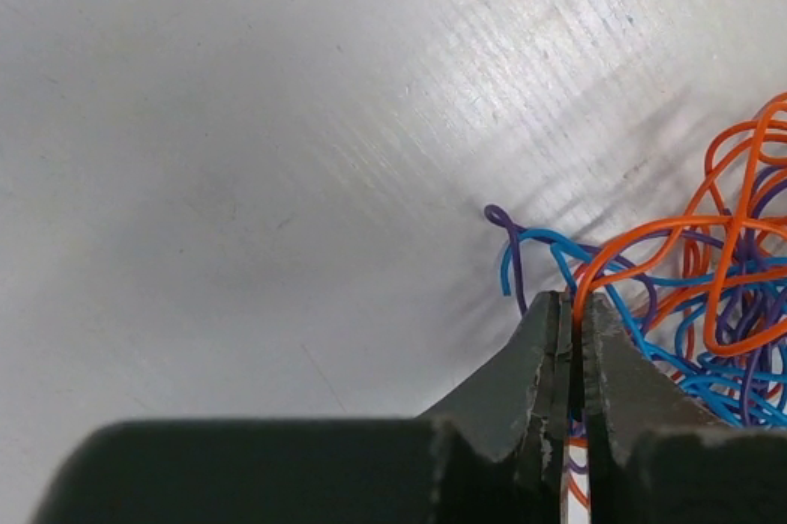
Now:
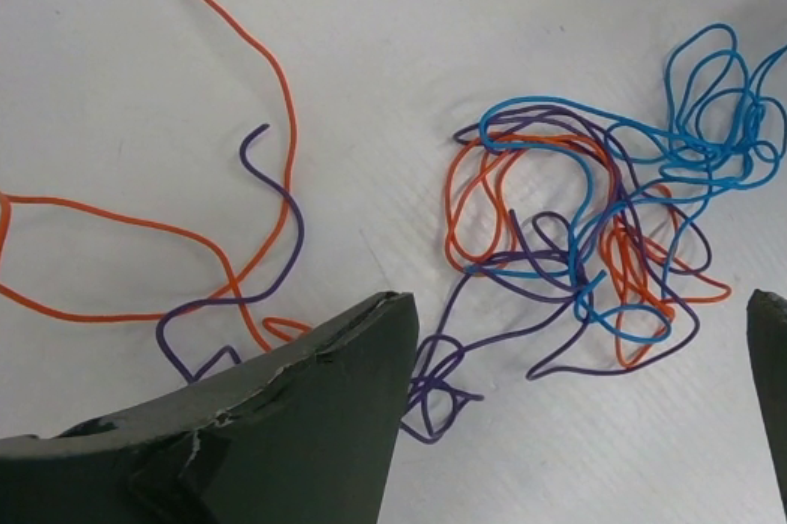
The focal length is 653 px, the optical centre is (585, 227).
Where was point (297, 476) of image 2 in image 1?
on the gripper
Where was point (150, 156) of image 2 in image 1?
out of view
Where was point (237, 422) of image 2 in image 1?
on the gripper
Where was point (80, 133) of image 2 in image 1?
out of view
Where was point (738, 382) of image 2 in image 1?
out of view
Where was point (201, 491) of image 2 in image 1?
on the gripper
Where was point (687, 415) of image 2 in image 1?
out of view
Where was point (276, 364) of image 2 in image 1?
on the gripper
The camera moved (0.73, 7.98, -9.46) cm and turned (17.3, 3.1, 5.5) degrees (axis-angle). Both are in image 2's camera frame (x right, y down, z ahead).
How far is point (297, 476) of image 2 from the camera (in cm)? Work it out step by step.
Same point in image 1: it moves with the camera, so can't triangulate
Depth by eye ≈ 9.1 cm
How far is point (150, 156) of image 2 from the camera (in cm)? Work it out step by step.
Same point in image 1: out of view, so can't triangulate
Depth by eye ≈ 20.9 cm
